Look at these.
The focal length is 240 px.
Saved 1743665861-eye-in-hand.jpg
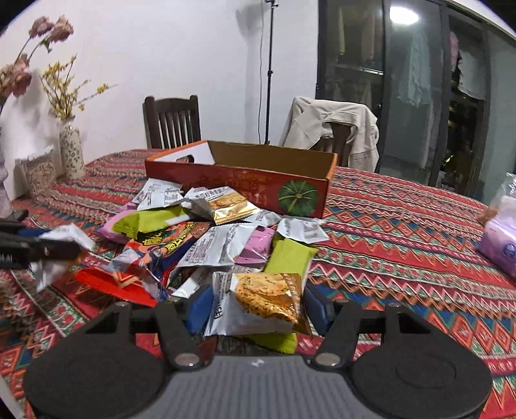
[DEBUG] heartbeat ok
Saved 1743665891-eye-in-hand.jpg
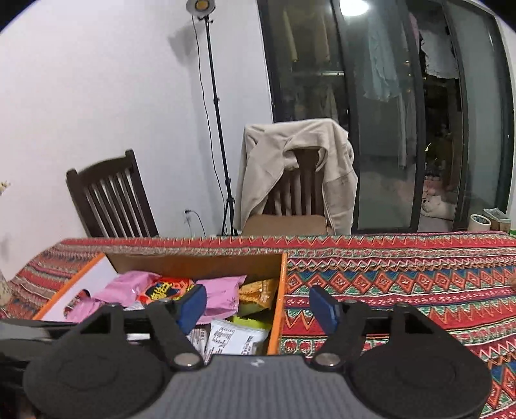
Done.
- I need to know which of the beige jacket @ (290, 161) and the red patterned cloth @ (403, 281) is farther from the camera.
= beige jacket
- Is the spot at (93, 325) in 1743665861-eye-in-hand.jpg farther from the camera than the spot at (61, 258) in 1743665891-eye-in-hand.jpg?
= no
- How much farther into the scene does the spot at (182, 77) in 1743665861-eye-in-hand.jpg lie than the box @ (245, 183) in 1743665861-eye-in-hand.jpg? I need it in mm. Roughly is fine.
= 680
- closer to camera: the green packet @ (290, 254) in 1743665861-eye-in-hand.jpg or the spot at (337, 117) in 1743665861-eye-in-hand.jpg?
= green packet @ (290, 254) in 1743665861-eye-in-hand.jpg
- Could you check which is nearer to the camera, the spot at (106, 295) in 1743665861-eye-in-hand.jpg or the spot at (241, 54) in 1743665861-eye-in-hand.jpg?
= spot at (106, 295) in 1743665861-eye-in-hand.jpg
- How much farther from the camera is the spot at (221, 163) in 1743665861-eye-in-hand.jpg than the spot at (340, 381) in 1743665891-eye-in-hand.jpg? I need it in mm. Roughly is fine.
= 535
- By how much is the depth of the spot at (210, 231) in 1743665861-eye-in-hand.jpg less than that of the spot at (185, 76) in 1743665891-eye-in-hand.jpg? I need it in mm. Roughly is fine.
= 1160
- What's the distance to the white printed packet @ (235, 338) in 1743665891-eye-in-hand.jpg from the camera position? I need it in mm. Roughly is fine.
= 218
